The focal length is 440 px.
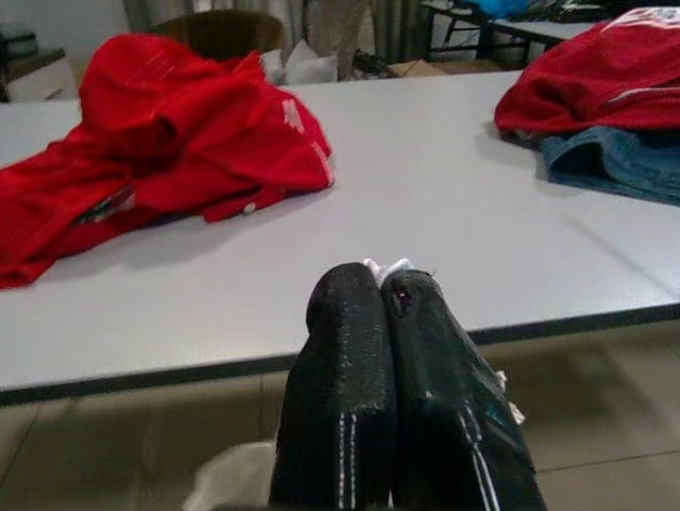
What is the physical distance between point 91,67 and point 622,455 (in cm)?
111.9

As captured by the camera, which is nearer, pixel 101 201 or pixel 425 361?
pixel 425 361

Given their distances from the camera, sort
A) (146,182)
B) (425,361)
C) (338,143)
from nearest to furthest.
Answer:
(425,361)
(146,182)
(338,143)

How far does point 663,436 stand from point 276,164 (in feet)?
3.366

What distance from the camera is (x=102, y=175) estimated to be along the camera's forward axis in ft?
1.230

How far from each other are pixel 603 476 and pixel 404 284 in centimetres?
104.6

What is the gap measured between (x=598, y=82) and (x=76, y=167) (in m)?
0.543

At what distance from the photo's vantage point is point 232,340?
281 millimetres

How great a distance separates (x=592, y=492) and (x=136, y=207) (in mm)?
964

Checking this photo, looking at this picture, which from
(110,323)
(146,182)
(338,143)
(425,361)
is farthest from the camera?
(338,143)

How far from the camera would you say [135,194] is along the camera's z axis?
0.374 meters

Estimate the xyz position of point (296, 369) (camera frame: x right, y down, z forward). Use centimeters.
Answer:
(-0.7, 1.8, 7.1)

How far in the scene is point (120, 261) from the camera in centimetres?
36.0

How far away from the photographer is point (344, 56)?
1.457m

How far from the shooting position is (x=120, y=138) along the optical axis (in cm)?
35.5

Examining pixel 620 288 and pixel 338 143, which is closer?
pixel 620 288

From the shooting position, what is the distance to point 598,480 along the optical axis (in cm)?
87.4

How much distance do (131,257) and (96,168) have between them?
84mm

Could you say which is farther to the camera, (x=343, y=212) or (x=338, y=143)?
(x=338, y=143)

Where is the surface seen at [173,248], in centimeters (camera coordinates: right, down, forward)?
(-14.0, -0.6, 37.3)

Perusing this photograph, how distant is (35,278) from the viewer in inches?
13.42

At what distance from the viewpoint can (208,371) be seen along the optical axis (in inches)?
10.57

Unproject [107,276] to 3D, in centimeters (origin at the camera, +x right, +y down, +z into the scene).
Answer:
(-18.1, 1.6, 34.3)
